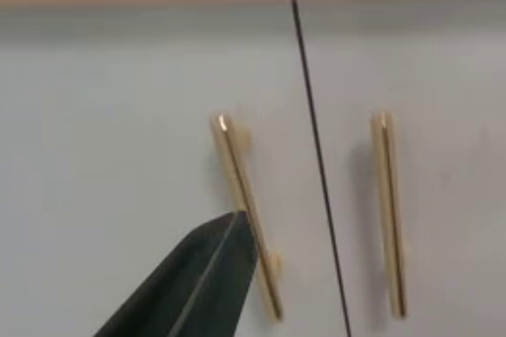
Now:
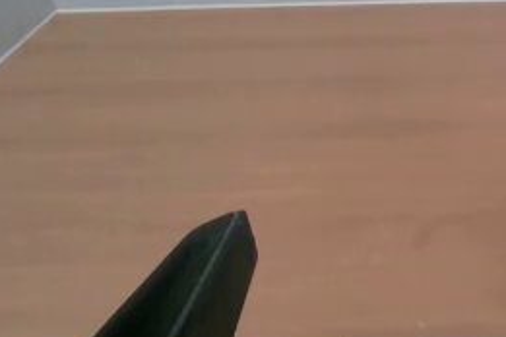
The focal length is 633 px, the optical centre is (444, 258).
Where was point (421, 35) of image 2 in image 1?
out of view
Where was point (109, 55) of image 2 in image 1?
out of view
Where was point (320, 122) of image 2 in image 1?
out of view
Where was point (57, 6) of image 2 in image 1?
out of view
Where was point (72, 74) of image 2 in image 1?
out of view
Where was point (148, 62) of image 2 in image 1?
out of view
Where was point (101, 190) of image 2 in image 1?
out of view
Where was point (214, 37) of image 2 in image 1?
out of view
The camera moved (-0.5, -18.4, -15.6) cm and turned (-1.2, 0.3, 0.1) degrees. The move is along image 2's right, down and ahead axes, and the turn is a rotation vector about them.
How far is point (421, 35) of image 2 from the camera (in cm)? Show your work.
Match in image 1: out of view, so can't triangulate
Depth by eye ~ 79.0 cm
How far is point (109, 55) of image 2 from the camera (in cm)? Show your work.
Match in image 1: out of view, so can't triangulate
Depth by eye ~ 74.4 cm
